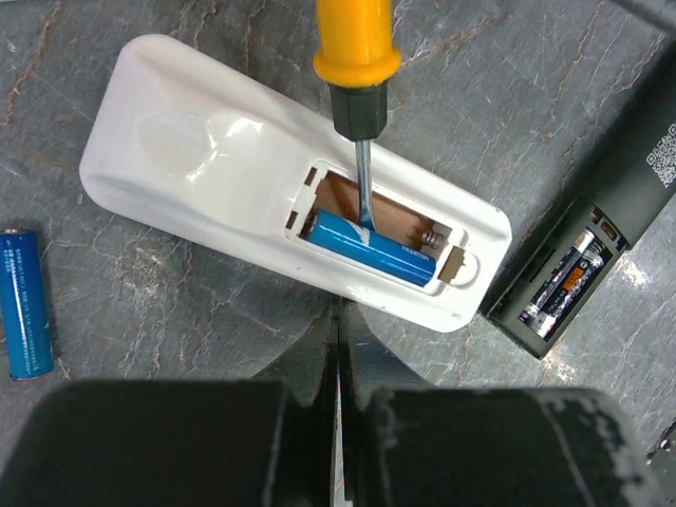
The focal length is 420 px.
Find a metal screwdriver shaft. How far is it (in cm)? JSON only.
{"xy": [362, 147], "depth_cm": 11.2}
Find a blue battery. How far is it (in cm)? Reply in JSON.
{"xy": [22, 287], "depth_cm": 11.3}
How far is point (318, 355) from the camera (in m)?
0.092
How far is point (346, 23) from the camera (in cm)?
8.0
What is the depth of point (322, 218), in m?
0.123
